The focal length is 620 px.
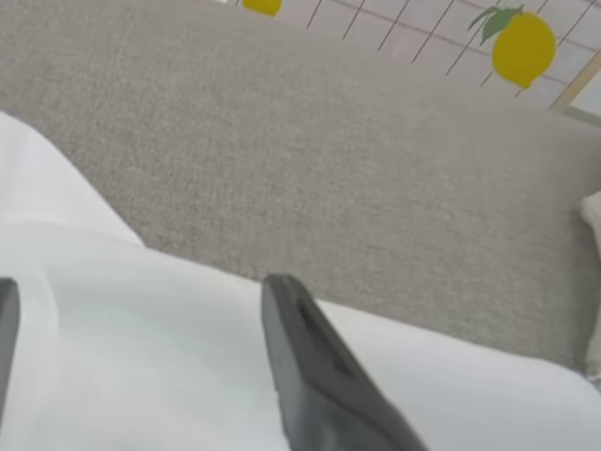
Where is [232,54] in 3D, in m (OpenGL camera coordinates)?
(-0.030, 0.076, -0.279)

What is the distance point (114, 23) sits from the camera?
258 mm

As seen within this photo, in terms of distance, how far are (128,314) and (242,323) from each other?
28 millimetres

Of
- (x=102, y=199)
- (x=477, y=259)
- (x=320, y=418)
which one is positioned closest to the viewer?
(x=320, y=418)

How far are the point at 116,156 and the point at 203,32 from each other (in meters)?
0.11

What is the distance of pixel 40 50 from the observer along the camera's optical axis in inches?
8.75

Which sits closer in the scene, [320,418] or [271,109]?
[320,418]

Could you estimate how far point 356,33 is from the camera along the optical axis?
862 millimetres

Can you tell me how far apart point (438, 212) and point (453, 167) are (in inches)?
1.42

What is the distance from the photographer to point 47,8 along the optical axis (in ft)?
0.81

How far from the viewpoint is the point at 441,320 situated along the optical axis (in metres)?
0.20

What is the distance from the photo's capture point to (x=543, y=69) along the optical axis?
91.0 centimetres

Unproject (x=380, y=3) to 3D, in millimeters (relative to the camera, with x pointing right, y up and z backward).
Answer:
(94, 278, -837)

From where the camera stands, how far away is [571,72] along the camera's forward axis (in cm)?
91.3

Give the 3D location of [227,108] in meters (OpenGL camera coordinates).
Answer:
(-0.028, 0.046, -0.242)

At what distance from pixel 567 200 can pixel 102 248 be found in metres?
0.21

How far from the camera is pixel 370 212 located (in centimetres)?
22.9

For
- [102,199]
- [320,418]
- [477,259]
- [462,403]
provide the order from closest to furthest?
[320,418] < [462,403] < [102,199] < [477,259]

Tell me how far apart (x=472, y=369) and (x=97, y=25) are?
0.643 ft

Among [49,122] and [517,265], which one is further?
[517,265]

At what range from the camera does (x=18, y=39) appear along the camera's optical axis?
0.727 ft

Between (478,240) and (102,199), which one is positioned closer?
(102,199)

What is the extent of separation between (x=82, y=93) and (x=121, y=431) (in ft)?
0.43
